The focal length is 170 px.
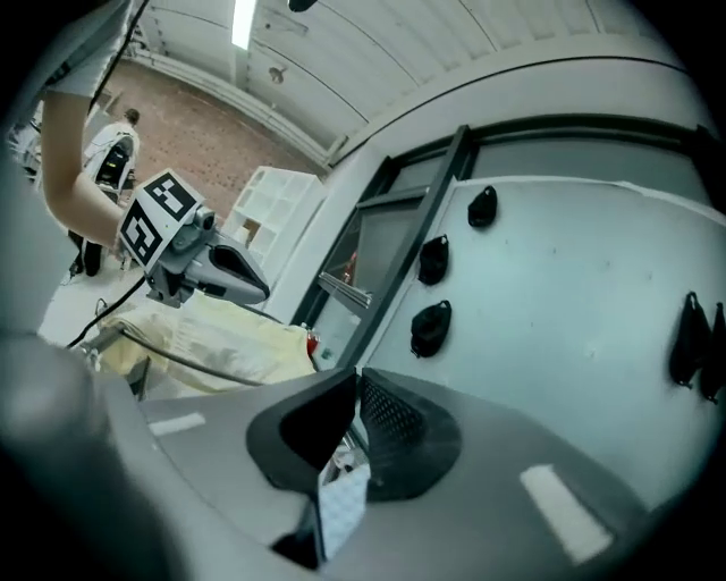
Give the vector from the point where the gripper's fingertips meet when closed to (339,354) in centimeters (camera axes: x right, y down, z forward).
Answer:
(-14.9, 47.7, 116.6)

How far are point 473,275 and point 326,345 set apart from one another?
1.251 meters

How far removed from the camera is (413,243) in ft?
2.710

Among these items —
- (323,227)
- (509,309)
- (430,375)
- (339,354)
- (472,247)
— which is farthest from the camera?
(323,227)

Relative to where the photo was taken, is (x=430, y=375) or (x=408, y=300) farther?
(x=408, y=300)

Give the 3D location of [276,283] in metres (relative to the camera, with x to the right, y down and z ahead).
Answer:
(-0.836, -0.028, 1.624)

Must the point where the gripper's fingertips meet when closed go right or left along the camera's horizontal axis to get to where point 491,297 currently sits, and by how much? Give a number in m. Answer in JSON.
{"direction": "right", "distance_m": 0.505}

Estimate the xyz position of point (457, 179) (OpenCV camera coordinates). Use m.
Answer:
(0.606, -0.659, 0.888)

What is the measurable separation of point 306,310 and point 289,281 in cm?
31.9

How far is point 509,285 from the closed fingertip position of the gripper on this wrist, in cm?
70.1

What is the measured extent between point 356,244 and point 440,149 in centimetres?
114.4

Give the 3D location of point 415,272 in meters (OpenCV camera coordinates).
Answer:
(0.290, -0.068, 0.871)

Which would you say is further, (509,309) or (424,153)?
(424,153)

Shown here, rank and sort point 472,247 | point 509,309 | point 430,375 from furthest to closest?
1. point 472,247
2. point 430,375
3. point 509,309

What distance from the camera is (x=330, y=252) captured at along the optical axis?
156.4cm

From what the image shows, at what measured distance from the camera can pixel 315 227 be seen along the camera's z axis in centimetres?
146.8

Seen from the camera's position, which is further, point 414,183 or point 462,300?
point 414,183

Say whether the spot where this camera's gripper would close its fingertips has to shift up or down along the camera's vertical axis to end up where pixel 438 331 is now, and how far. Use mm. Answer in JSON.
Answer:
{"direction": "down", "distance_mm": 121}

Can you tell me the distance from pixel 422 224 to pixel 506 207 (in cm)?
42.0

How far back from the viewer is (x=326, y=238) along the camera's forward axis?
5.060ft

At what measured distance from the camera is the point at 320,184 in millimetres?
1530

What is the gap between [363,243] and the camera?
63.57 inches

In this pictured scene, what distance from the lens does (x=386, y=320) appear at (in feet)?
2.820

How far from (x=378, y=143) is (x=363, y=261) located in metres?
1.265

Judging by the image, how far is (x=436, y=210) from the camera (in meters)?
0.854

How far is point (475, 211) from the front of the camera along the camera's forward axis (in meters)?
0.693

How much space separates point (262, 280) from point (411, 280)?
2.511 ft
